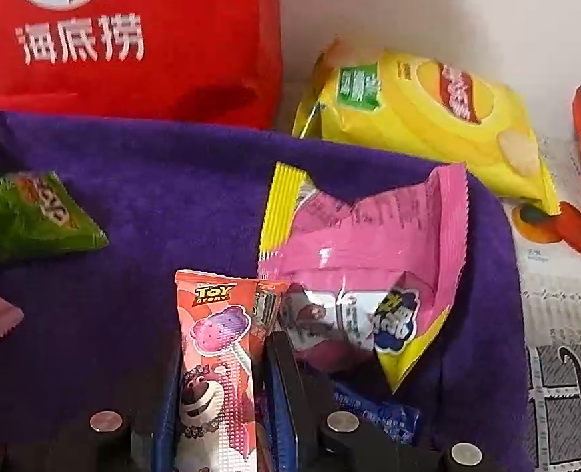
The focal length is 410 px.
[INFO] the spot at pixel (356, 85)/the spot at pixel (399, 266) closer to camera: The spot at pixel (399, 266)
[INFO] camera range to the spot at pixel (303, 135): 9.7 inches
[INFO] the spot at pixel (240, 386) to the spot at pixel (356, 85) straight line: 8.4 inches
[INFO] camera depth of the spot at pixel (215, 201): 9.5 inches
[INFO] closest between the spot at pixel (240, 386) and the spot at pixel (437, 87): The spot at pixel (240, 386)
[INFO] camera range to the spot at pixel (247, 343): 4.2 inches
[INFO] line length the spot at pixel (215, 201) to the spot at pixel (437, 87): 6.8 inches
